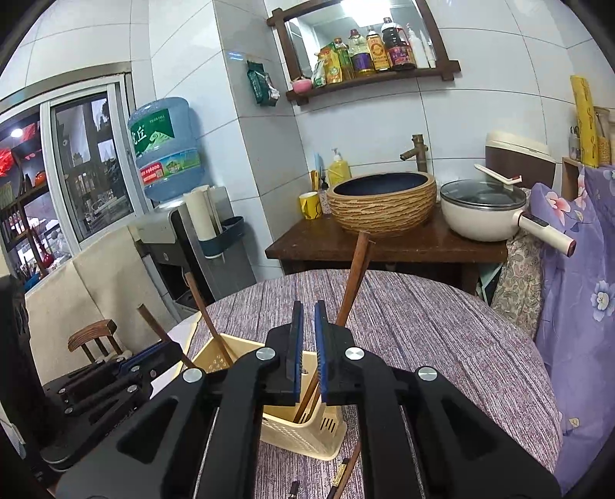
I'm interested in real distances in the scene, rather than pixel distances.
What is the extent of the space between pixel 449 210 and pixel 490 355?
0.42 m

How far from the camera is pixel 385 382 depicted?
0.209ft

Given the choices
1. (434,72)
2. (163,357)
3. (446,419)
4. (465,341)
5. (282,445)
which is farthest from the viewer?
(434,72)

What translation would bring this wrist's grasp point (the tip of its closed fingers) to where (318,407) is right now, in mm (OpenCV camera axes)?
(7, 80, 14)

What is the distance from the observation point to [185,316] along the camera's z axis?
951 mm

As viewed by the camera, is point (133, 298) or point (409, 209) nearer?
point (409, 209)

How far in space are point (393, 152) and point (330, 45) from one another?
54.7 cm

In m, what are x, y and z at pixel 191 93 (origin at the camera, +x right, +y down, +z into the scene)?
(-0.474, -0.627, 0.722)

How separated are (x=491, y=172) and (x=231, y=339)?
0.72 metres

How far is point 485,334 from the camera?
0.961 feet

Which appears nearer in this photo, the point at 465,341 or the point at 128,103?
the point at 465,341

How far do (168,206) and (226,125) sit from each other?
356 millimetres

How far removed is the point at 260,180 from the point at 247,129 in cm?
20.1

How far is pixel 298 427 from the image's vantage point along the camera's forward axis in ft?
0.43

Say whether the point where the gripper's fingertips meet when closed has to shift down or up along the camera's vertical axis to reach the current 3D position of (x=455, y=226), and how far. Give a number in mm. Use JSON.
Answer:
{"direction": "up", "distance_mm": 96}

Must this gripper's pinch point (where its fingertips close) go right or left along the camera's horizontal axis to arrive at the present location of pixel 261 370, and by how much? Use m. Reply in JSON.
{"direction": "left", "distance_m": 0.017}

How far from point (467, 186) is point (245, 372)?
76.0 cm

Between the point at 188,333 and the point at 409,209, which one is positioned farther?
the point at 409,209

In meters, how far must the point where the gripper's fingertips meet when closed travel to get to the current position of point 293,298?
0.41

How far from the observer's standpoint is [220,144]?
0.79 m

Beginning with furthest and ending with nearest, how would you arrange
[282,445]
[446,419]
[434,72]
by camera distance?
[434,72], [282,445], [446,419]

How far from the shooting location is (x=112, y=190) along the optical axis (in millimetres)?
762

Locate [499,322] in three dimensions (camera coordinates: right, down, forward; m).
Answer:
(0.337, 0.131, 0.299)

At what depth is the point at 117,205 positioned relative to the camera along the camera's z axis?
78.1 centimetres

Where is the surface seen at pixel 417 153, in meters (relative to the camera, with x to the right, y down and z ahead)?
(0.417, -0.361, 0.782)

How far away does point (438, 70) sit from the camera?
0.59 metres

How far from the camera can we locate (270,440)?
223 mm
